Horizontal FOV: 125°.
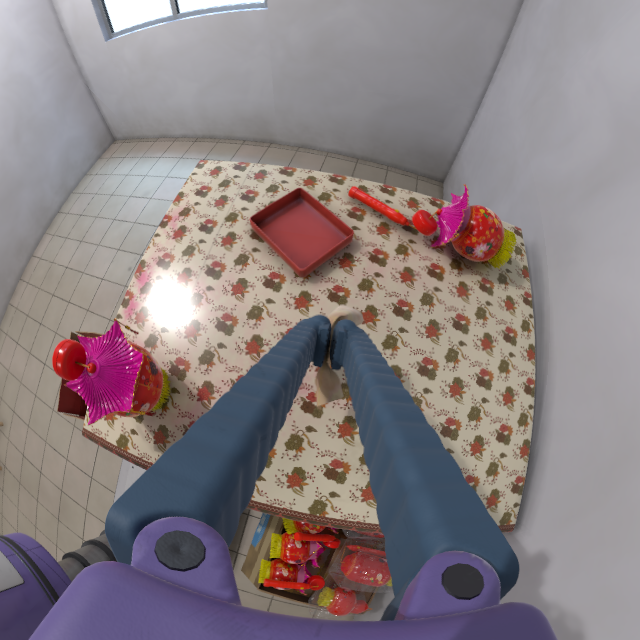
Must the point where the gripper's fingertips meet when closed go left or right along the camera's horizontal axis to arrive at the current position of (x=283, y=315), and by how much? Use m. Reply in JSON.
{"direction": "left", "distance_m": 0.072}

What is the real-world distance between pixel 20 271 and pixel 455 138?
3044 mm

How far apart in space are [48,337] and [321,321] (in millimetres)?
1852

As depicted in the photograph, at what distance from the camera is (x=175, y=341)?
0.47 metres

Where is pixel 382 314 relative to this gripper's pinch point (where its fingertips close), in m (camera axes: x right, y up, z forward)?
(0.097, 0.031, 0.194)

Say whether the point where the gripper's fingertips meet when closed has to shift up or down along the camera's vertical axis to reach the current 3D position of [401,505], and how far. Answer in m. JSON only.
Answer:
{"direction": "down", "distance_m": 0.035}

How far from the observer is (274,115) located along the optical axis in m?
1.50

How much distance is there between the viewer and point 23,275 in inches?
52.65

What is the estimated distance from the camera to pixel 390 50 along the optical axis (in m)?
0.95

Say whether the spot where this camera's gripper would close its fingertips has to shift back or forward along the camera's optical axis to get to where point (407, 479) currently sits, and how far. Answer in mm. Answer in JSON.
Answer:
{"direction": "back", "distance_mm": 223}

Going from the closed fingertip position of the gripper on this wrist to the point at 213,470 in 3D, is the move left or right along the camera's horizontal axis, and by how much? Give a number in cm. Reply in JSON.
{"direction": "left", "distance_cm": 3.8}

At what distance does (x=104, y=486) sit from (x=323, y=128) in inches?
90.59

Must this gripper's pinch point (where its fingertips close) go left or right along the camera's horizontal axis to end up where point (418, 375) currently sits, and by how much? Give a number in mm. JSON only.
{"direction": "right", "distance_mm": 153}

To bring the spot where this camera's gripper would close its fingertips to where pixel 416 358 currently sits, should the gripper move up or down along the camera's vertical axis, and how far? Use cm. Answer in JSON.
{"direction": "down", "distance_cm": 4.3}

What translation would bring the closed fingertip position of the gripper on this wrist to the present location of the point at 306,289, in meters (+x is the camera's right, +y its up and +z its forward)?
(-0.034, 0.075, 0.205)

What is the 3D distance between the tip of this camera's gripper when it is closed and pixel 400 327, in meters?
0.23

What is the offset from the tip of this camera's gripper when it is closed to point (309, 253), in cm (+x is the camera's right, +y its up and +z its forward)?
(-3.0, 14.4, 22.7)

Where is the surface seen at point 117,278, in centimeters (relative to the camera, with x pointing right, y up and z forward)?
(-112.0, 23.0, 134.0)

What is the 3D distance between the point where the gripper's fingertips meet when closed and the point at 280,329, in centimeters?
19.4

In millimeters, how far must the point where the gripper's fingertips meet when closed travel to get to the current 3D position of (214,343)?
251
